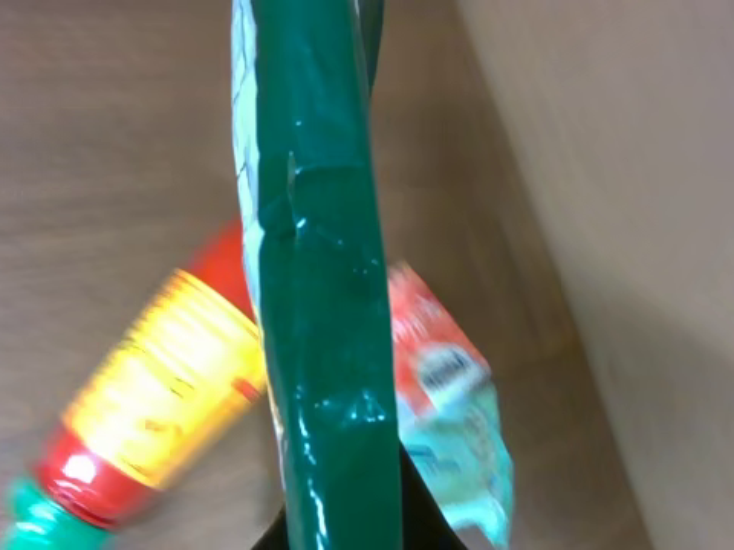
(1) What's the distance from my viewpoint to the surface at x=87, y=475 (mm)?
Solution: 177 mm
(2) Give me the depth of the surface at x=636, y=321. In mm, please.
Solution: 315 mm
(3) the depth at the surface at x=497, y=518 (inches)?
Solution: 9.8 in
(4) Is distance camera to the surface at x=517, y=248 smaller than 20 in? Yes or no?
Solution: yes
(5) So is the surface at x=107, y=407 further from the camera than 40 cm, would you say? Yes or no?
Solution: no
